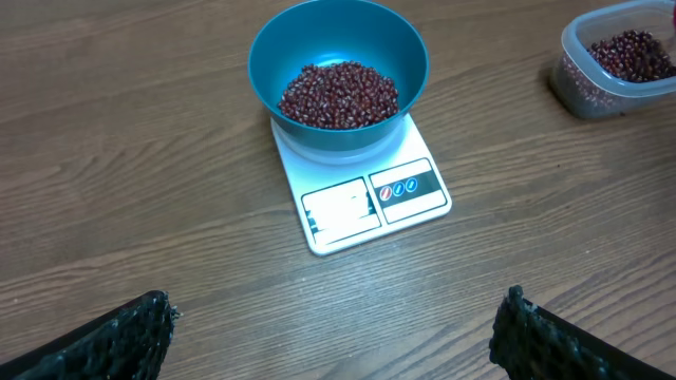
Q1. Is the scale at <365, 201> still farther away than 10 cm along the line the tool tip is pointing? Reply YES or NO.
A1. YES.

Q2. How far is the scale at <365, 201> displaced sideways from the gripper fingers?
A2. It's 2.7 cm to the right.

